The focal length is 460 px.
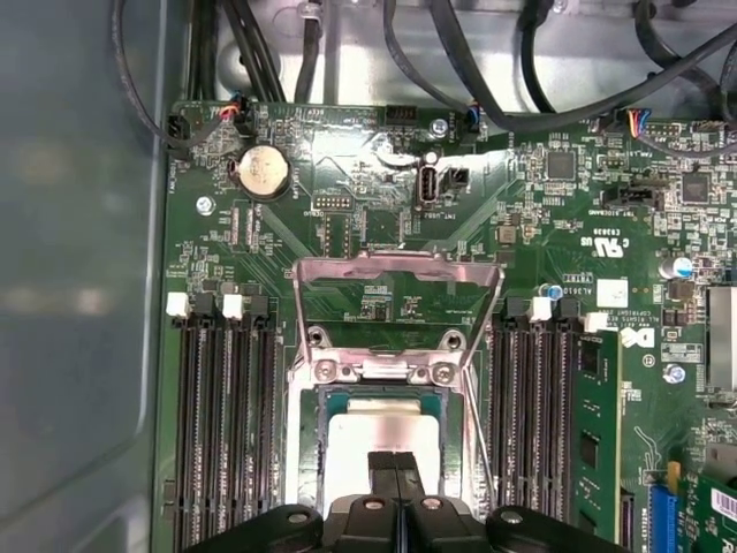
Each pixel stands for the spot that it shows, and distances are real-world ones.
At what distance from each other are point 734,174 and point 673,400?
99 millimetres

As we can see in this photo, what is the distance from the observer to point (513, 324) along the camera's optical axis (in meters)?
0.179

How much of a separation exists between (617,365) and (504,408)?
1.85 inches

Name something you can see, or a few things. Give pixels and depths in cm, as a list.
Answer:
- motherboard socket (313, 462): 18.1 cm
- cpu (382, 432): 17.5 cm

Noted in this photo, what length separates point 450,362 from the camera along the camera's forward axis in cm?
18.2

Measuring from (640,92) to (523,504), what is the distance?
0.171m

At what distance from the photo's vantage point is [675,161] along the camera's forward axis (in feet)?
0.630

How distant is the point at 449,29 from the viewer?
13.3cm

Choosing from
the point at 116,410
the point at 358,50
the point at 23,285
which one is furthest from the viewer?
the point at 358,50

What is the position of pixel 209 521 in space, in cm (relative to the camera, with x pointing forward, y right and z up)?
(17.9, -6.2, -9.5)

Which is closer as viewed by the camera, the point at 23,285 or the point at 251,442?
the point at 23,285

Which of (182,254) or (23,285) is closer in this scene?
(23,285)

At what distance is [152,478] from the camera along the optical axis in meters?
0.179

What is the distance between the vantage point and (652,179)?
7.47 inches

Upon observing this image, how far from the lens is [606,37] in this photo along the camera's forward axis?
0.207m

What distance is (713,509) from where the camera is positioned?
15.8cm

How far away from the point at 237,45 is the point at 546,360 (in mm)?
189

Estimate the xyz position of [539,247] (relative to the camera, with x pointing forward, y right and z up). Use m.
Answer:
(0.189, 0.072, 0.014)
